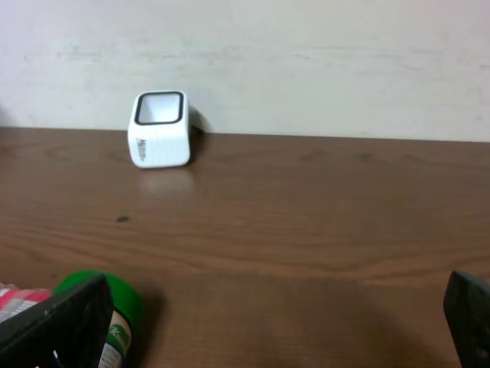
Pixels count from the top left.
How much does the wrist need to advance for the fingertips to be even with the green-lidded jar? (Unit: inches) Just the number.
4.5

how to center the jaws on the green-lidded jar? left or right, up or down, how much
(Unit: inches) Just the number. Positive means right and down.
[-4.3, 4.5]

